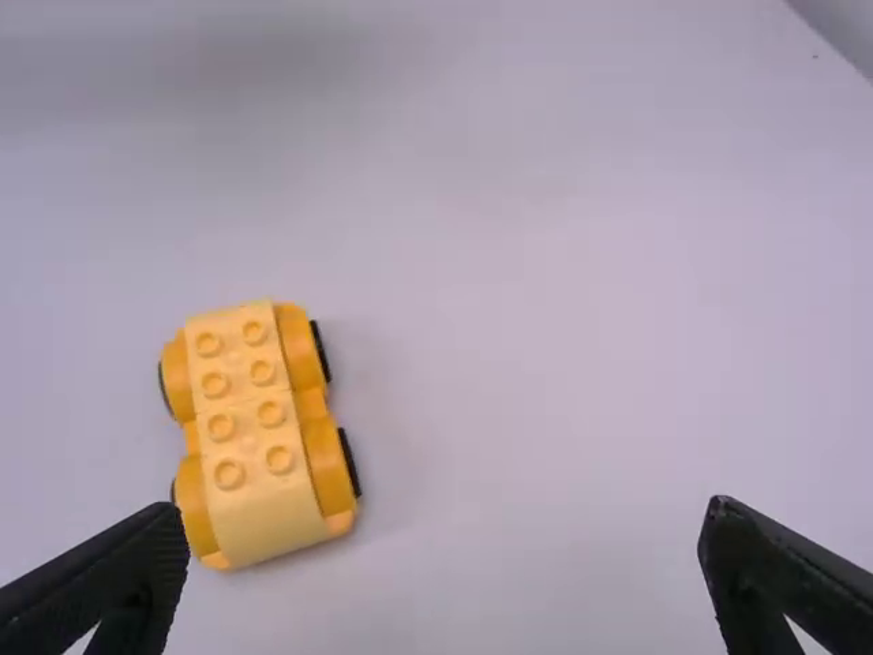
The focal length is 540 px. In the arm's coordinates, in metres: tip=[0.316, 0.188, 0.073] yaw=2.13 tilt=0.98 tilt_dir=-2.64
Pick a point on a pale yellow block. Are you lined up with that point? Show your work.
Pale yellow block: pixel (235, 347)
Spot straight below the gripper: (421, 587)
Error right in the picture: about -0.068 m
Error up in the picture: about 0.073 m
Picture right, in the arm's axes = (cos(yaw), sin(yaw)) = (cos(2.13), sin(2.13)) = (-0.531, 0.848)
Picture up, in the arm's axes = (-sin(yaw), cos(yaw)) = (-0.848, -0.531)
Move = error right * picture right + error up * picture up = -0.068 * (-0.531, 0.848) + 0.073 * (-0.848, -0.531) = (-0.026, -0.096) m
Goal = tip + move = (0.316, 0.188) + (-0.026, -0.096) = (0.290, 0.092) m
Length of the move = sqrt((-0.026)^2 + (-0.096)^2) = 0.099 m
Lined up (within 0.02 m)? 0.099 >= 0.02, so no
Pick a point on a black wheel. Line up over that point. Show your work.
Black wheel: pixel (314, 324)
Spot straight below the gripper: (421, 587)
Error right in the picture: about -0.045 m
Error up in the picture: about 0.096 m
Picture right, in the arm's axes = (cos(yaw), sin(yaw)) = (cos(2.13), sin(2.13)) = (-0.531, 0.848)
Picture up, in the arm's axes = (-sin(yaw), cos(yaw)) = (-0.848, -0.531)
Move = error right * picture right + error up * picture up = -0.045 * (-0.531, 0.848) + 0.096 * (-0.848, -0.531) = (-0.058, -0.089) m
Goal = tip + move = (0.316, 0.188) + (-0.058, -0.089) = (0.258, 0.099) m
Length of the move = sqrt((-0.058)^2 + (-0.089)^2) = 0.106 m
Already lined up (within 0.02 m)? 0.106 >= 0.02, so no
